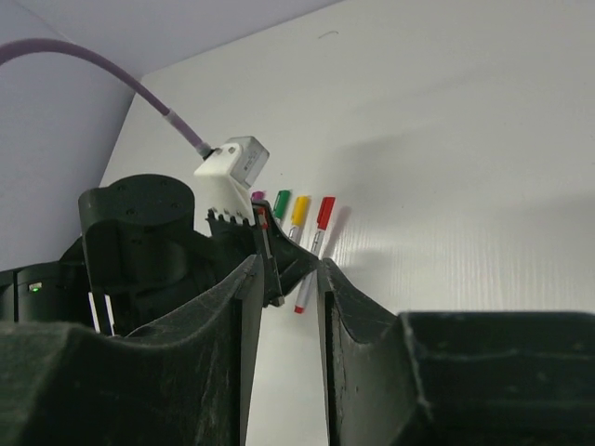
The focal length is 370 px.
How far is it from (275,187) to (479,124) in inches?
10.49

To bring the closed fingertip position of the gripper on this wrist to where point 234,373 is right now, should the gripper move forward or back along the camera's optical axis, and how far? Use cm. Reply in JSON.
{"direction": "back", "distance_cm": 5.9}

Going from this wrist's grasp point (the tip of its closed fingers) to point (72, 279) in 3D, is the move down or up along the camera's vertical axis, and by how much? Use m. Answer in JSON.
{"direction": "down", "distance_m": 0.025}

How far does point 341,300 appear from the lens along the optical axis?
3.75 inches

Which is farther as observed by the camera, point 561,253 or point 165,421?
point 561,253

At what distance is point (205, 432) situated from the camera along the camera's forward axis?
73 mm

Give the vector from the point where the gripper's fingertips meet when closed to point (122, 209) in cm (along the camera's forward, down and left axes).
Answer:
(7.2, -2.3, 10.8)

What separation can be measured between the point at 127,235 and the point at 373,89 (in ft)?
1.274

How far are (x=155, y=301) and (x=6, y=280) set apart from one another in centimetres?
9.8

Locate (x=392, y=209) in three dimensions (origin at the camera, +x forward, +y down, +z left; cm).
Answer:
(41.3, -1.2, -10.0)

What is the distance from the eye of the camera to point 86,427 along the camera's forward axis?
3.7cm

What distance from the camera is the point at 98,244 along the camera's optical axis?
0.720 feet

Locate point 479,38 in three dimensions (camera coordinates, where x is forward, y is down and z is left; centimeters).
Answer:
(44.4, -22.3, -21.4)

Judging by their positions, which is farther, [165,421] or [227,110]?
[227,110]

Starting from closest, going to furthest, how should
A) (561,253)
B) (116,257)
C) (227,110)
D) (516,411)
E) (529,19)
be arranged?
1. (516,411)
2. (116,257)
3. (561,253)
4. (529,19)
5. (227,110)

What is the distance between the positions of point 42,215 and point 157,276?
2.064 feet

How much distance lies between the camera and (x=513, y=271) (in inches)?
13.03

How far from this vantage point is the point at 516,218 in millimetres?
347

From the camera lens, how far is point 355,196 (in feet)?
1.457

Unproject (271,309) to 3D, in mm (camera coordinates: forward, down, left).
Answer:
(441, 108, 39)

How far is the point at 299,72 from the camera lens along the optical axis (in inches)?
22.96

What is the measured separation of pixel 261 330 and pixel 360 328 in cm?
38.2

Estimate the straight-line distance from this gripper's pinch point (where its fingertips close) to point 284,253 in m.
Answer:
0.227

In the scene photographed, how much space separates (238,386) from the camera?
9.5cm

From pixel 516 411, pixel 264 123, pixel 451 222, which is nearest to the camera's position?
pixel 516 411

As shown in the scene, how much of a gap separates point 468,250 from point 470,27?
29.5cm

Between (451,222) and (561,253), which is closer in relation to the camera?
(561,253)
